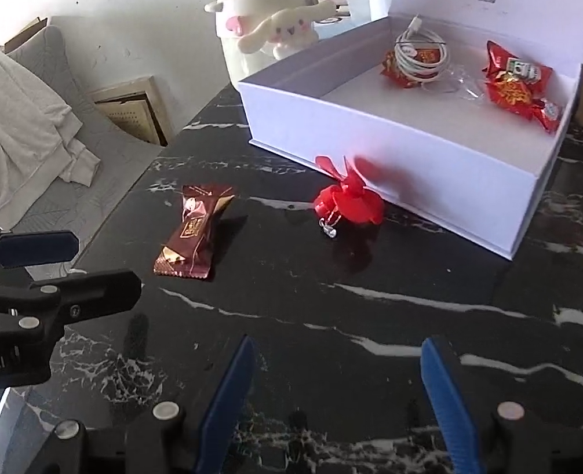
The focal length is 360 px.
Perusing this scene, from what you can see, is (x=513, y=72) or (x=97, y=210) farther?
(x=97, y=210)

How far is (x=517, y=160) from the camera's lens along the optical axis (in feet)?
0.711

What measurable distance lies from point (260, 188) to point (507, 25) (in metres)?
0.283

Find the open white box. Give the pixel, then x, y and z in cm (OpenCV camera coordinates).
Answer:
[396, 134], at (5.5, -5.5, 17.8)

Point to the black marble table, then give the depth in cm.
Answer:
(455, 309), 16.0 cm

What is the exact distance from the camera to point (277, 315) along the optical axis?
7.09 inches

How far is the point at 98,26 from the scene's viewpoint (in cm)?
72.2

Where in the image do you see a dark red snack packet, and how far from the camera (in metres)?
[193, 231], 0.219 metres

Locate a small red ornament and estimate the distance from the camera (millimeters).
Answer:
(348, 199), 190 millimeters

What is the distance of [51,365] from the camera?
185 mm

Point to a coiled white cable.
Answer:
(420, 56)

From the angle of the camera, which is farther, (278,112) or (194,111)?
(194,111)

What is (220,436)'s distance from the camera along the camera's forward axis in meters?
0.078

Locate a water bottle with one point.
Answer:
[263, 14]

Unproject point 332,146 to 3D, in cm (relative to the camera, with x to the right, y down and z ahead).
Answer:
(2.6, -5.8, 22.4)

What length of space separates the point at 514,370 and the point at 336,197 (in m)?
0.126

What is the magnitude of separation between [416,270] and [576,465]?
0.444 ft

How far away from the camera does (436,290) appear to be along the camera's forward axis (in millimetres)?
170

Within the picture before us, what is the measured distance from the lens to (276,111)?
9.50 inches

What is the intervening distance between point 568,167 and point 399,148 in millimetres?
153

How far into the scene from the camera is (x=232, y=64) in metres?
0.320

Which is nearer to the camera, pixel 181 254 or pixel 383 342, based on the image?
pixel 383 342

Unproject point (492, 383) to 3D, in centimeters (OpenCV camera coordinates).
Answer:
(8.8, 6.6, 13.1)
